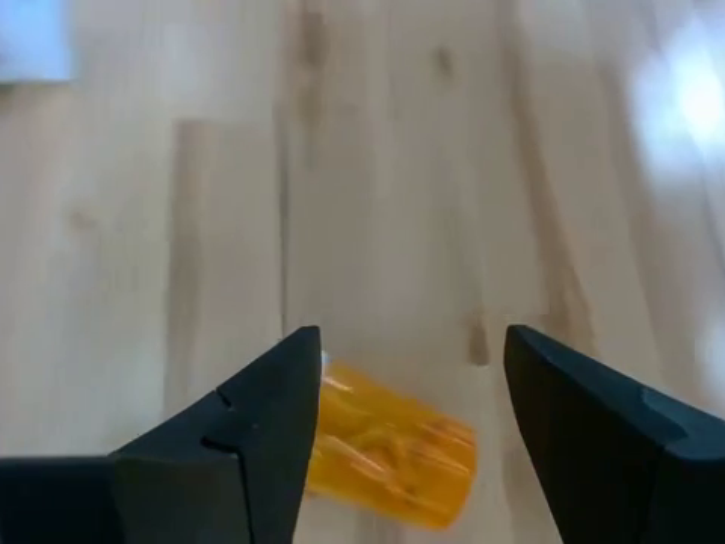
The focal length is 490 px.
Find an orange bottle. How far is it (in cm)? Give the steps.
Location: (396, 452)
Opposite edges: (371, 508), (407, 399)
Apparent size = √((407 - 371)² + (508 - 399)²) = 115 px
Physical size ≈ 4.1 cm
Distance = focal length × physical size / apparent size = 490 × 4.1 / 115 = 17.5 cm
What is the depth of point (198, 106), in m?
0.213
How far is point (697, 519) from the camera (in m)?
0.055
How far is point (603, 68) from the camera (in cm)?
27.7
